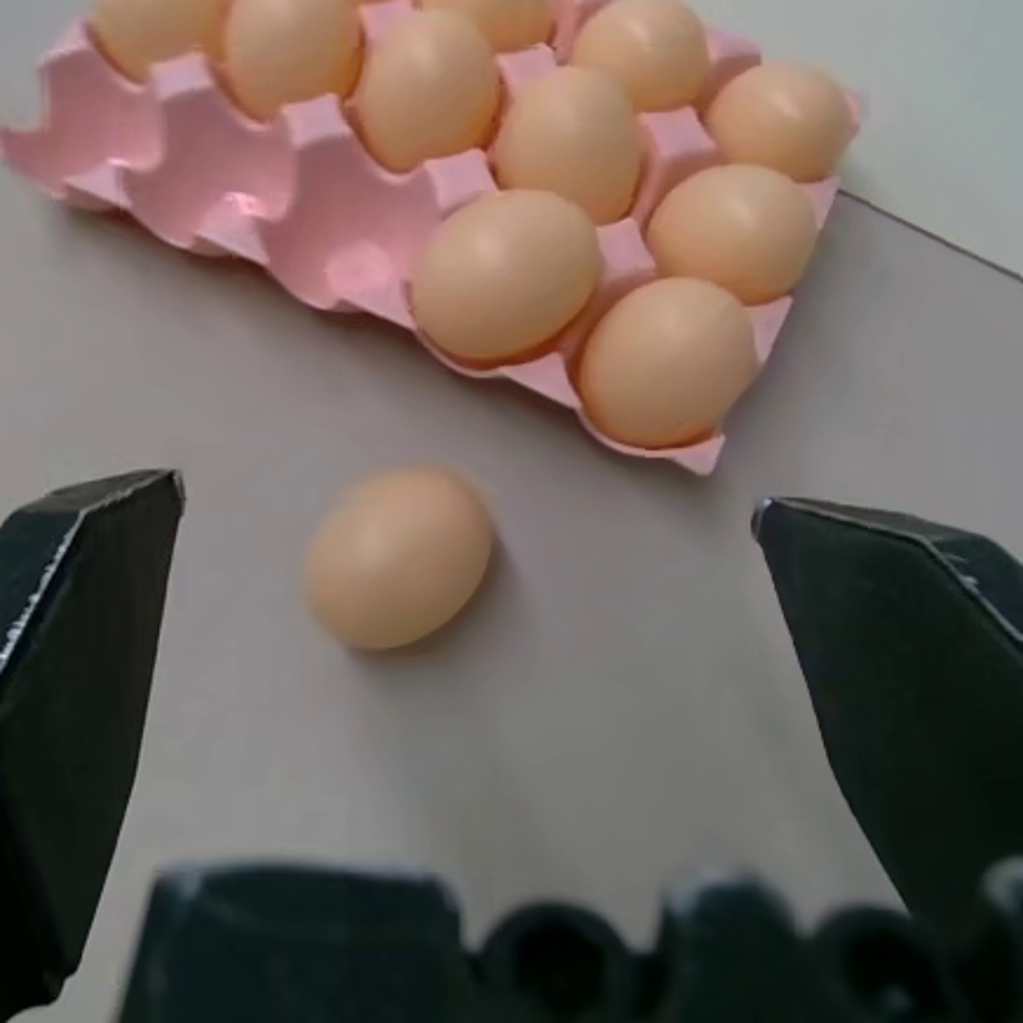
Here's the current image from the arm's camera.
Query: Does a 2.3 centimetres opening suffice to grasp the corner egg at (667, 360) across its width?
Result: no
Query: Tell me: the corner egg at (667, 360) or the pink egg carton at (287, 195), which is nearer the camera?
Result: corner egg
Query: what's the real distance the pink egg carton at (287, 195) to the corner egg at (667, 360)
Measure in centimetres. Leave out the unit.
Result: 11.7
